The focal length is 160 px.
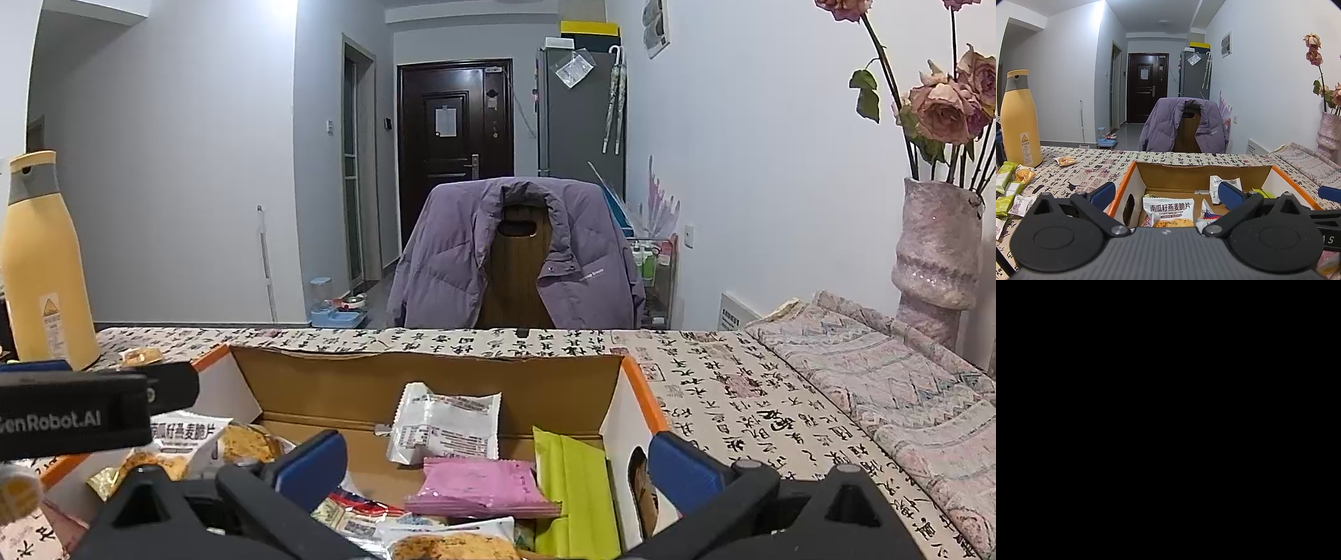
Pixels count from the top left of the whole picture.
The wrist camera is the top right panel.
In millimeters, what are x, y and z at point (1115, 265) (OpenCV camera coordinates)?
(-17, 39, 38)

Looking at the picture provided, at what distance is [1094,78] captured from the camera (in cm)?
226.8

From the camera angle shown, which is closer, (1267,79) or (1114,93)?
(1267,79)

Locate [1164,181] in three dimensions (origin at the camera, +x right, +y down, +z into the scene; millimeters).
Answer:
(-6, 80, 339)

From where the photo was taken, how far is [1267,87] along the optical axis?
1.097 meters

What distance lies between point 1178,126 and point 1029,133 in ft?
2.837

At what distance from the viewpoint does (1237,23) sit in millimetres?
1428

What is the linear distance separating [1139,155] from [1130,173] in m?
0.263

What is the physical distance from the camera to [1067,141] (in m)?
2.511

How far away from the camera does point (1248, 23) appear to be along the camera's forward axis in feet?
3.888

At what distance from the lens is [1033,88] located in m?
2.140

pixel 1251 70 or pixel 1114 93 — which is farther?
pixel 1114 93

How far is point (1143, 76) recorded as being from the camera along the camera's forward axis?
430.3 cm

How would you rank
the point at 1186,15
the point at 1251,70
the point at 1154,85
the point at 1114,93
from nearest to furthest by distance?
the point at 1251,70, the point at 1186,15, the point at 1114,93, the point at 1154,85

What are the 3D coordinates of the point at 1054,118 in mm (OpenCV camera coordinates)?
(-2046, -464, 2359)

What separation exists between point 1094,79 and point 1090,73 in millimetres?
123

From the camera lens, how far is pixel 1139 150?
3.836 feet

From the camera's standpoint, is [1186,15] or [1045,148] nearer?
[1045,148]

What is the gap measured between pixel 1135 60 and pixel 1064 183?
15.076ft

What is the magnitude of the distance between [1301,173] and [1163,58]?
4574 mm

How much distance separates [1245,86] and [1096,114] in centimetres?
229.5

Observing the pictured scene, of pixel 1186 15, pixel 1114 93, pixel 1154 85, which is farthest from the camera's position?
pixel 1154 85

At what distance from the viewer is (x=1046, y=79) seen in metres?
2.133
